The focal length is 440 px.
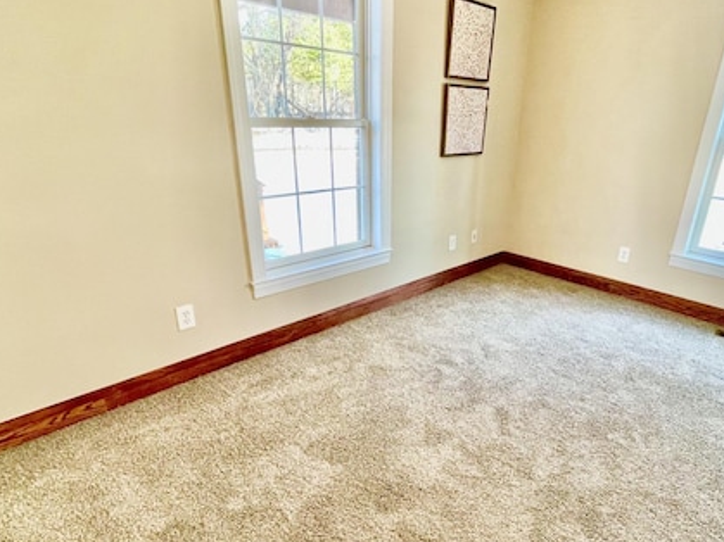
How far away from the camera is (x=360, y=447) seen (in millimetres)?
1755

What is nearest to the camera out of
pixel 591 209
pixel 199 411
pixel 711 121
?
pixel 199 411

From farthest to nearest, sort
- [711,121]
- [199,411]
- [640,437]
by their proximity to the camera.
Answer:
[711,121] > [199,411] > [640,437]

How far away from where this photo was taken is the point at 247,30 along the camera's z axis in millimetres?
2188

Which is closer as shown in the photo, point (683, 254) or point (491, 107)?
point (683, 254)

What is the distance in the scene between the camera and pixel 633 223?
9.76ft

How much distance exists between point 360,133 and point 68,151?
4.64 feet

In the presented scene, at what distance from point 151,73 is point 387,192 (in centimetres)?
136

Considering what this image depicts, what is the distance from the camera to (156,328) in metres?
2.16

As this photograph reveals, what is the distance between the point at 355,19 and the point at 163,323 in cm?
187

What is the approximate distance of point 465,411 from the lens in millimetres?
1926

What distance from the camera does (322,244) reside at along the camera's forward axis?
272 cm

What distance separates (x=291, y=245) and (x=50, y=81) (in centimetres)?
119

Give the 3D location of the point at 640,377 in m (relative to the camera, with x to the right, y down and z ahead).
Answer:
(1.49, 0.57, 2.10)

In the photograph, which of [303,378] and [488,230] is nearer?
[303,378]

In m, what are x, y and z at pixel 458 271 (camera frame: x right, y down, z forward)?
(0.82, 0.02, 3.51)

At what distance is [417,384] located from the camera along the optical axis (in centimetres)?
217

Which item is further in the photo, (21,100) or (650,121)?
(650,121)

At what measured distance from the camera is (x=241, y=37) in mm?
2122

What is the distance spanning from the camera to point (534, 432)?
176 centimetres

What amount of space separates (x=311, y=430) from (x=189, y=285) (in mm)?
904

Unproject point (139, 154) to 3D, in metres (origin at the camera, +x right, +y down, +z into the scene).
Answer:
(-0.87, -0.46, 1.97)

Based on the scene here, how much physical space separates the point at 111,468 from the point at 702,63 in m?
3.73
